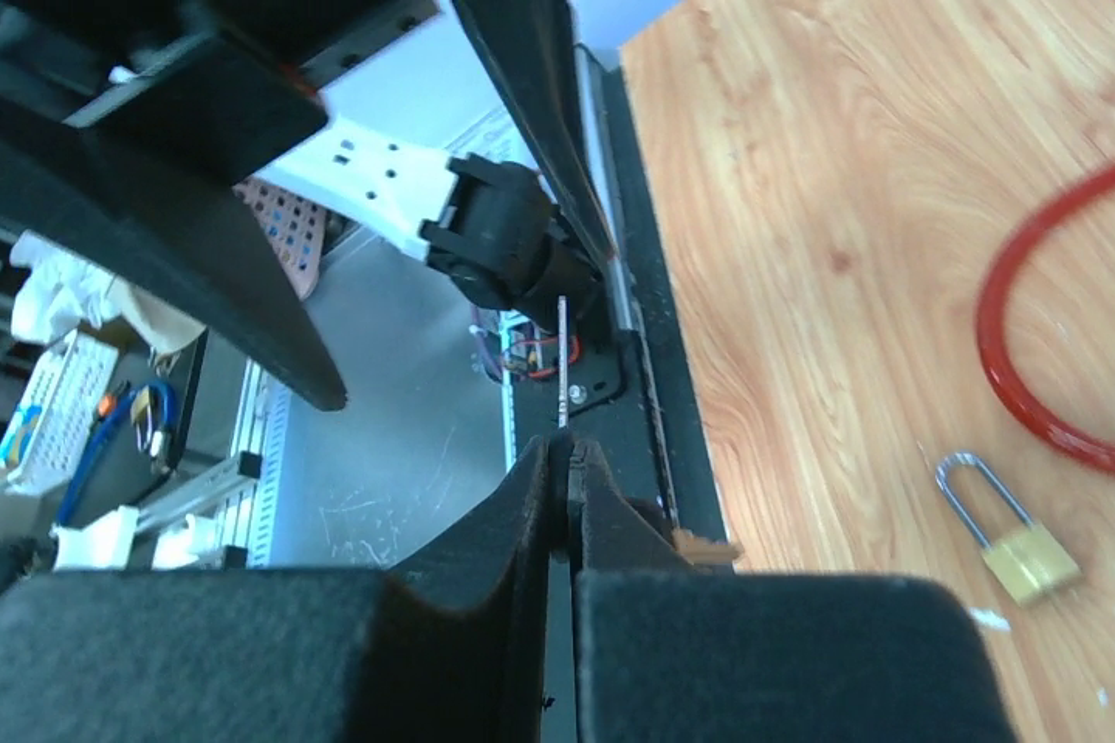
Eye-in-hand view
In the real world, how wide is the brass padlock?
2.6cm
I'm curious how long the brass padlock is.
7.4cm
